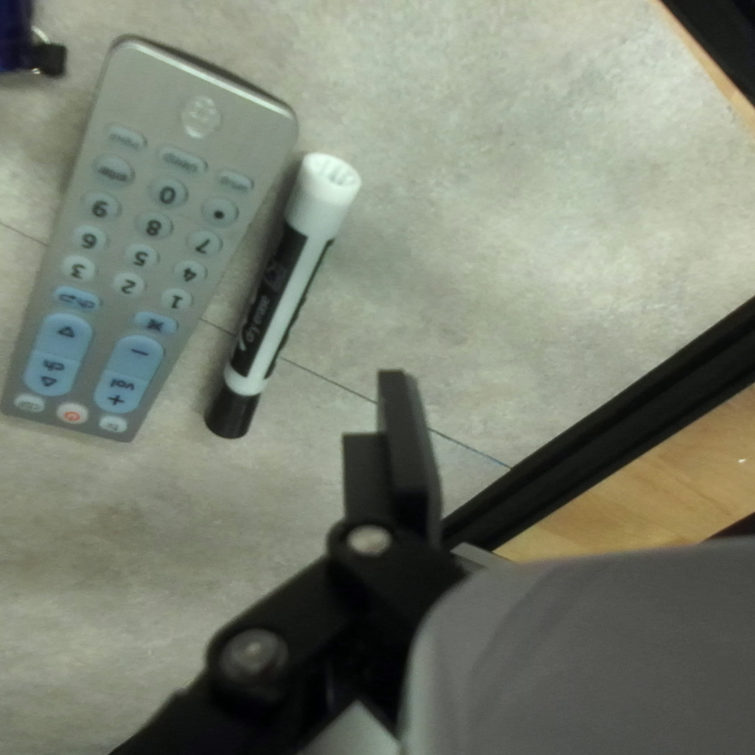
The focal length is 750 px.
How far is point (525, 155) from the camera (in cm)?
23.4
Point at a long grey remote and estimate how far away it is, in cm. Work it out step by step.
Position in the image: (188, 137)
Edge pixels: (56, 220), (221, 274)
Apparent size = sqrt((221 - 56)^2 + (274 - 220)^2) = 174 px
Real size: about 4.7 cm
Distance = focal length * real size / apparent size = 750 * 4.7 / 174 = 20.3 cm
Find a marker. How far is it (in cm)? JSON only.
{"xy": [328, 182], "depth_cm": 21.6}
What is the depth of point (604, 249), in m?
0.263
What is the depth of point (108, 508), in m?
0.347
